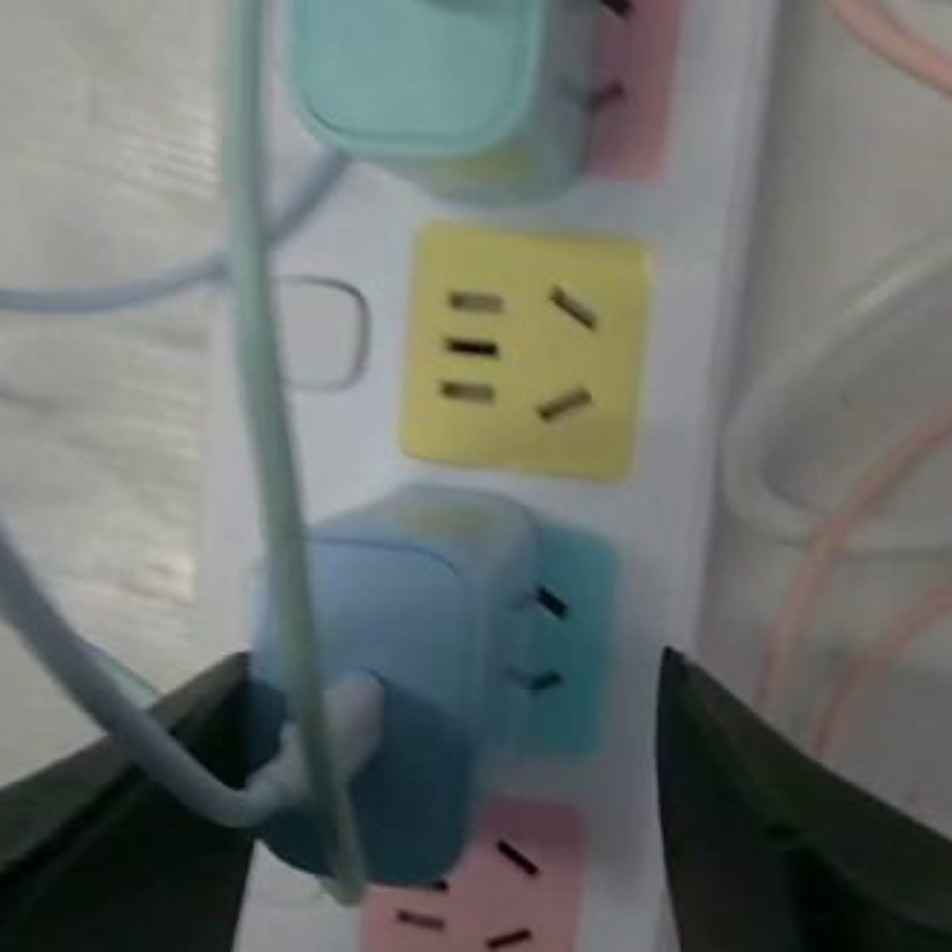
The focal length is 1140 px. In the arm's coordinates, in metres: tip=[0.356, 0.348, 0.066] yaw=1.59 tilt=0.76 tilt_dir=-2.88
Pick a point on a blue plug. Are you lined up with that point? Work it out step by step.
Blue plug: pixel (413, 682)
Spot straight below the gripper: (458, 685)
Offset right in the image ≈ 0.000 m
Offset up in the image ≈ 0.005 m
Image right, in the arm's axes = (cos(yaw), sin(yaw)) = (cos(1.59), sin(1.59)) = (-0.019, 1.000)
Image up, in the arm's axes = (-sin(yaw), cos(yaw)) = (-1.000, -0.019)
Move = offset right × image right + offset up × image up = 0.000 × (-0.019, 1.000) + 0.005 × (-1.000, -0.019) = (-0.005, 0.000) m
Goal = tip + move = (0.356, 0.348) + (-0.005, 0.000) = (0.351, 0.348) m
Length of the move = √((-0.005)² + 0.000²) = 0.005 m
Lined up (within 0.02 m)? 0.005 < 0.02, so yes
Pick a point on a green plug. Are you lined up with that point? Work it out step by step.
Green plug: pixel (425, 7)
Spot straight below the gripper: (458, 685)
Offset right in the image ≈ 0.000 m
Offset up in the image ≈ 0.082 m
Image right, in the arm's axes = (cos(yaw), sin(yaw)) = (cos(1.59), sin(1.59)) = (-0.019, 1.000)
Image up, in the arm's axes = (-sin(yaw), cos(yaw)) = (-1.000, -0.019)
Move = offset right × image right + offset up × image up = 0.000 × (-0.019, 1.000) + 0.082 × (-1.000, -0.019) = (-0.082, -0.002) m
Goal = tip + move = (0.356, 0.348) + (-0.082, -0.002) = (0.274, 0.346) m
Length of the move = √((-0.082)² + (-0.002)²) = 0.082 m
Lined up (within 0.02 m)? 0.082 ≥ 0.02, so no
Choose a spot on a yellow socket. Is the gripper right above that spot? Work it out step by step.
Yellow socket: pixel (535, 359)
Spot straight below the gripper: (458, 685)
Offset right in the image ≈ 0.004 m
Offset up in the image ≈ 0.043 m
Image right, in the arm's axes = (cos(yaw), sin(yaw)) = (cos(1.59), sin(1.59)) = (-0.019, 1.000)
Image up, in the arm's axes = (-sin(yaw), cos(yaw)) = (-1.000, -0.019)
Move = offset right × image right + offset up × image up = 0.004 × (-0.019, 1.000) + 0.043 × (-1.000, -0.019) = (-0.043, 0.003) m
Goal = tip + move = (0.356, 0.348) + (-0.043, 0.003) = (0.313, 0.351) m
Length of the move = √((-0.043)² + 0.003²) = 0.043 m
Lined up (within 0.02 m)? 0.043 ≥ 0.02, so no
